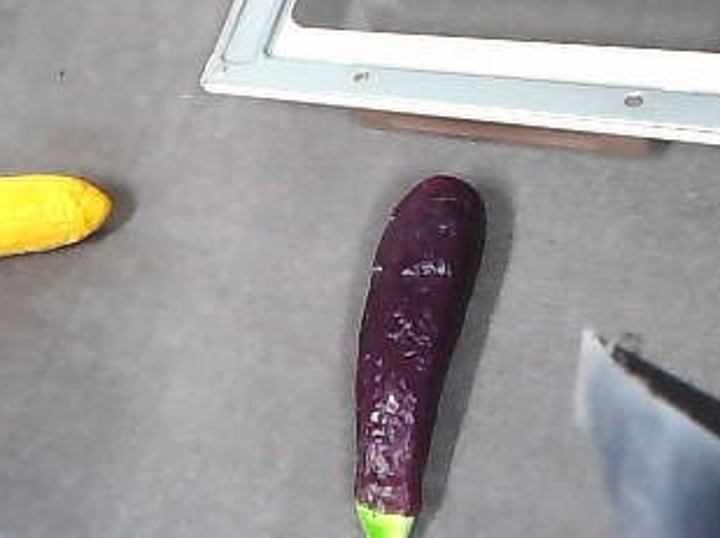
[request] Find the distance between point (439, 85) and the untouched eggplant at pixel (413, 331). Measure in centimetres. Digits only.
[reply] 11.2
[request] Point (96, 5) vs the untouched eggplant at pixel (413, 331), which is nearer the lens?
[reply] untouched eggplant at pixel (413, 331)
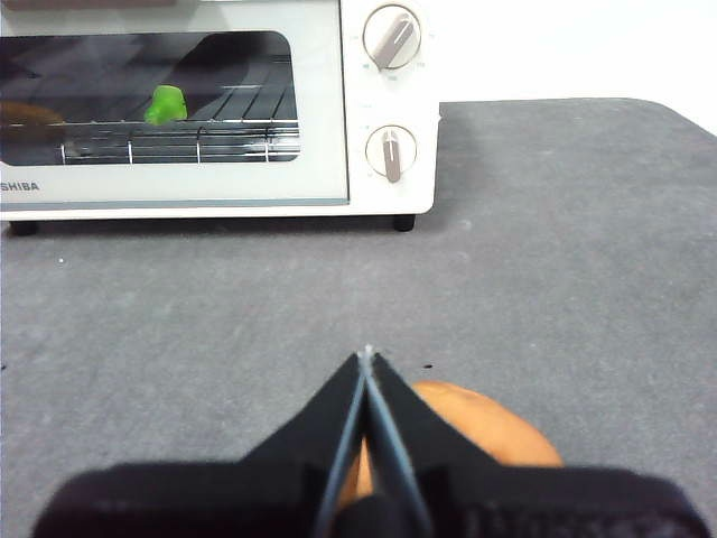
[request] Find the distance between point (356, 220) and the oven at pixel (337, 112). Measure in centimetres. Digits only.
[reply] 11.0
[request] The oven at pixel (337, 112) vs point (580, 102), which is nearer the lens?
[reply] oven at pixel (337, 112)
